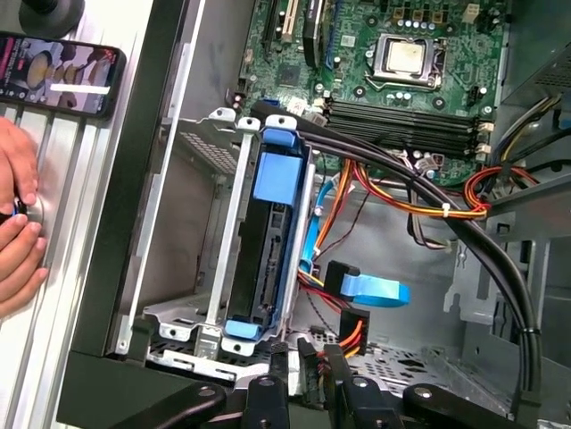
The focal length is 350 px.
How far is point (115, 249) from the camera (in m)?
0.180
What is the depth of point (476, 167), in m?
0.319
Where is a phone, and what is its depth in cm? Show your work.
Location: (64, 76)
Endpoints: (53, 110), (63, 40)
Size in the image = sqrt((63 - 53)**2 + (110 - 40)**2) = 71 px
True size ~ 7.9 cm
Depth = focal length * true size / size in the image = 350 * 7.9 / 71 = 38.9 cm
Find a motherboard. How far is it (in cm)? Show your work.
Location: (397, 75)
Endpoints: (242, 64), (495, 95)
Size in the image = sqrt((495 - 242)**2 + (95 - 64)**2) = 255 px
True size ~ 24.5 cm
Depth = focal length * true size / size in the image = 350 * 24.5 / 255 = 33.6 cm
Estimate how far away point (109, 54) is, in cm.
37.6
